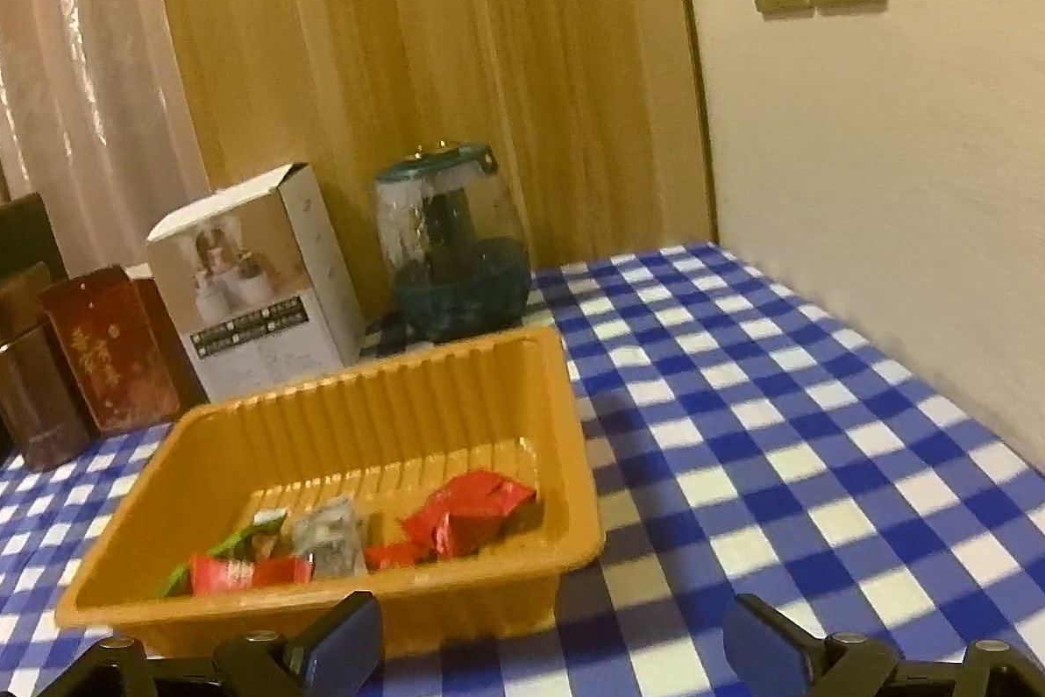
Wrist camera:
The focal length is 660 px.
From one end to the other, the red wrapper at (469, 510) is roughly 56 millimeters.
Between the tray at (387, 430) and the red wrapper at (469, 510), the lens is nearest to the red wrapper.
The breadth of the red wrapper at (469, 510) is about 39 millimeters.
